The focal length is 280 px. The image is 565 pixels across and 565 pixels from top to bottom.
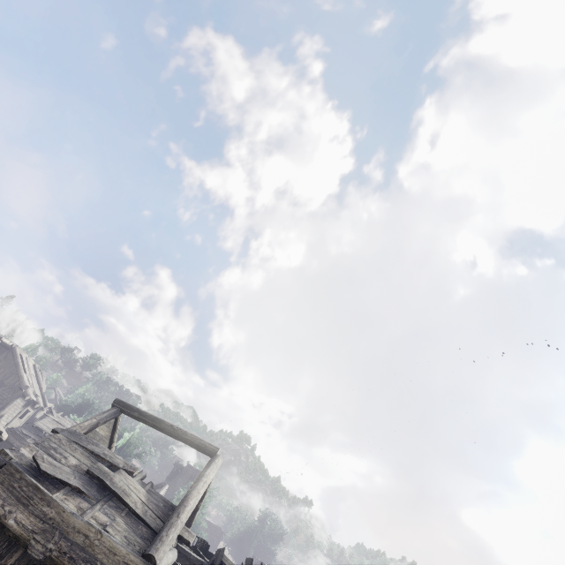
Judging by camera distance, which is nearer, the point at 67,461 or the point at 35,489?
the point at 35,489

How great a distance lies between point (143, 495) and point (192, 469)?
44642 millimetres

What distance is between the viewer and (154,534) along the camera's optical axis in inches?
287

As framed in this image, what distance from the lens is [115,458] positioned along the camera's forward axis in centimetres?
890

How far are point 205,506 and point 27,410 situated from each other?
23.4m

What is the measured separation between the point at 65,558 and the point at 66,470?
81.5 inches

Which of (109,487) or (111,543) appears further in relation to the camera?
(109,487)

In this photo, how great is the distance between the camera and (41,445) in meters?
8.09

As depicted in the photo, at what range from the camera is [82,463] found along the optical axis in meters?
8.23

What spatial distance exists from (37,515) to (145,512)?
7.90ft

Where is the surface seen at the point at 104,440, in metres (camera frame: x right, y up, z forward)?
(-7.52, -6.66, 11.94)

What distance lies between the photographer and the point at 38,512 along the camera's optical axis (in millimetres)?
6488

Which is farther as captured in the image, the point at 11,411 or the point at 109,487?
the point at 11,411

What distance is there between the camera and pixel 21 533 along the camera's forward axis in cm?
616

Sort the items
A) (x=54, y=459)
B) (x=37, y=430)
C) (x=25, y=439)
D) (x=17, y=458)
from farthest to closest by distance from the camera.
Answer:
(x=37, y=430)
(x=25, y=439)
(x=54, y=459)
(x=17, y=458)

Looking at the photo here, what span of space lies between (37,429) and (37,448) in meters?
26.3

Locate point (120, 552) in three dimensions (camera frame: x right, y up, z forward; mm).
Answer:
(-3636, -6053, 6340)

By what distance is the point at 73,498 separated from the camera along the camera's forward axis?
7.07 m

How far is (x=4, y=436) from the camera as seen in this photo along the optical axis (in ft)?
52.8

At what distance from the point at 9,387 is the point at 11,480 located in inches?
1223

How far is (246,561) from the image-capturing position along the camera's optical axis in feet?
43.4

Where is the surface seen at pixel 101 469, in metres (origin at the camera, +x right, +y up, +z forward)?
(-5.16, -5.33, 8.07)

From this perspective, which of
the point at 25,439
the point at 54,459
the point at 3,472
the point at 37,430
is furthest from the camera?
the point at 37,430
